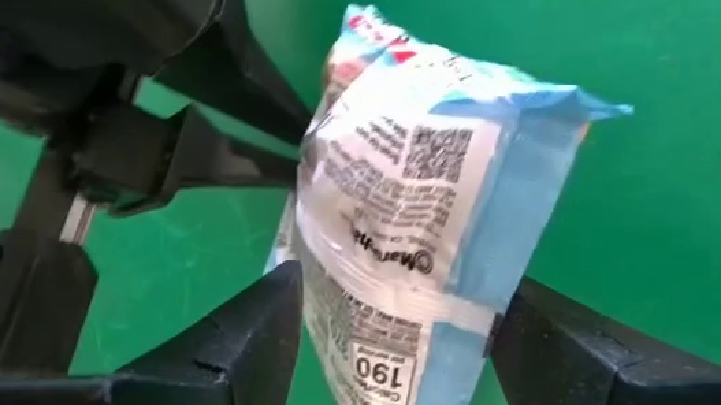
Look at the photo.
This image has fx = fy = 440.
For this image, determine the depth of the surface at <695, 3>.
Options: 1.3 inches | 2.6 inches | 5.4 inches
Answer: 5.4 inches
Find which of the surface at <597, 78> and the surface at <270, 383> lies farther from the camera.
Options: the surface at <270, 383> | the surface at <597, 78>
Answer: the surface at <597, 78>
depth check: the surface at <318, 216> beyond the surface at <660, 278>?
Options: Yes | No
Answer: No
